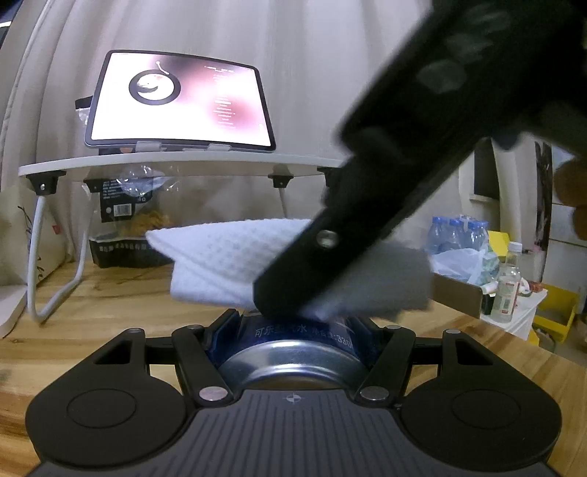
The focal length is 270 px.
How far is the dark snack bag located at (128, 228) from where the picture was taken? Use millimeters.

Its depth is about 536 millimeters.

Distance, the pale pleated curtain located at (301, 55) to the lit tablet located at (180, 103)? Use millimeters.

That's roughly 516 millimeters.

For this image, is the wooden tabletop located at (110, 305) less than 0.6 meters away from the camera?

Yes

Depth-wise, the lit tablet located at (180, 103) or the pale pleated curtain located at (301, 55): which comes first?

The lit tablet is the nearer one.

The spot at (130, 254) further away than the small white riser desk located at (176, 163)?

Yes

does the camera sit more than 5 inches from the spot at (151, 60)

Yes

